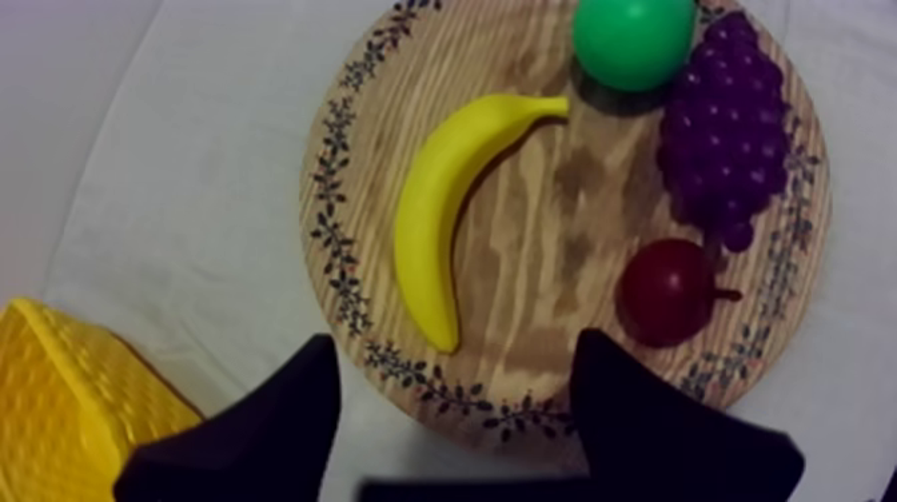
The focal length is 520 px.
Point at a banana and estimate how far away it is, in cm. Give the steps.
Position in the image: (441, 220)
Edges: (408, 310), (510, 95)
Size in pixels = sqrt((510 - 408)^2 + (310 - 95)^2) = 238 px
True size ≈ 13.6 cm
Distance = focal length * true size / size in pixels = 520 * 13.6 / 238 = 29.7 cm
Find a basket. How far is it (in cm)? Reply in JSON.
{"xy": [68, 413], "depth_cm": 36.3}
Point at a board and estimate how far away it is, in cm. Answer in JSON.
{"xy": [547, 267], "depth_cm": 29.3}
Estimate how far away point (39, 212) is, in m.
0.417
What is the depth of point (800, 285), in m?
0.235
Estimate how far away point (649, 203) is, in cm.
28.0
